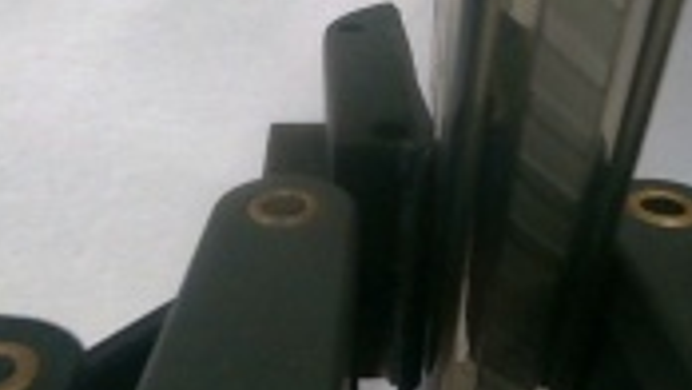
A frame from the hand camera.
Q1. Tell which is farther away: pixel (x=153, y=21) or the case seen at (x=554, y=173). Answer in JSON.
A1. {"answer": "pixel (x=153, y=21)"}

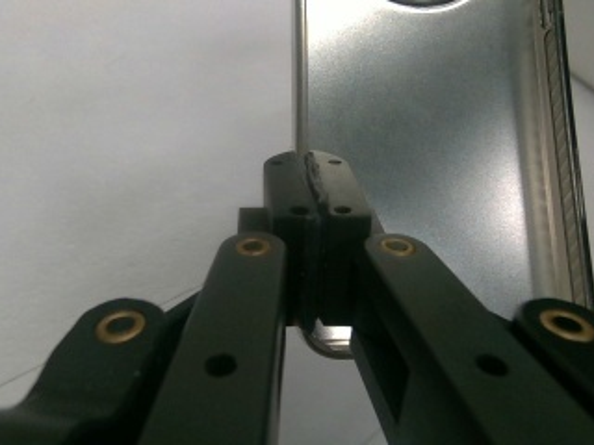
Q2. Tell which is farther away: pixel (x=26, y=88) or the case seen at (x=427, y=158). Answer in JSON.
A2. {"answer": "pixel (x=26, y=88)"}

